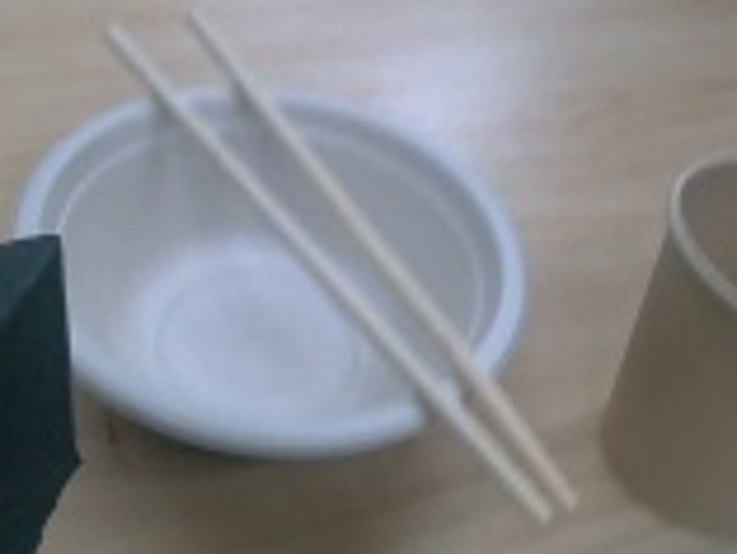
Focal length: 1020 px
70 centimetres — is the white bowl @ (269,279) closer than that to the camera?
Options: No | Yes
Yes
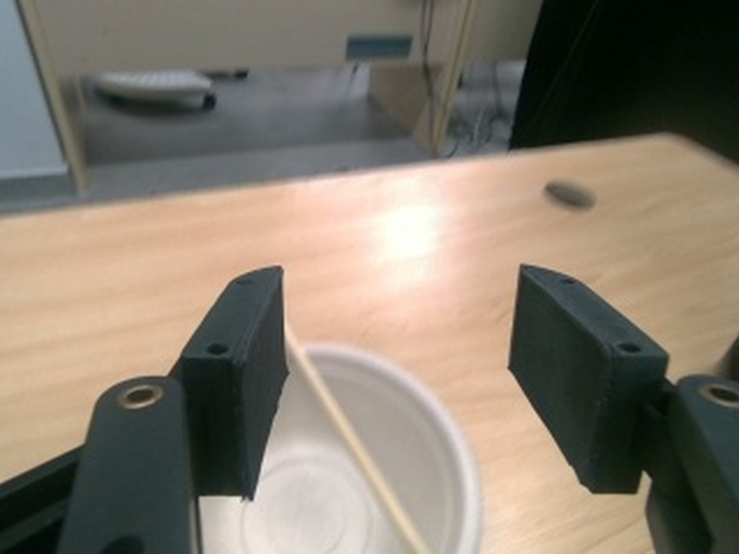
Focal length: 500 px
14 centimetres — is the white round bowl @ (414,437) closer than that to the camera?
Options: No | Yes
No
